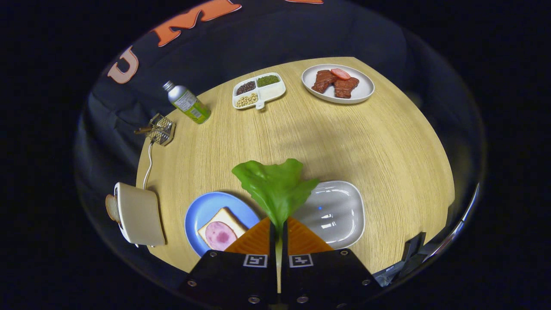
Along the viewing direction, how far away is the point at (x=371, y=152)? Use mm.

238 millimeters

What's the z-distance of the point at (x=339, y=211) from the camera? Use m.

0.206 meters

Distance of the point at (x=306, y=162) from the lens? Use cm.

26.5 centimeters

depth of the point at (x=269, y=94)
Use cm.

35.2 centimeters

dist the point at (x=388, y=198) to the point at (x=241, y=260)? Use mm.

261 millimeters

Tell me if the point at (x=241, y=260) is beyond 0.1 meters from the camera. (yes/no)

no

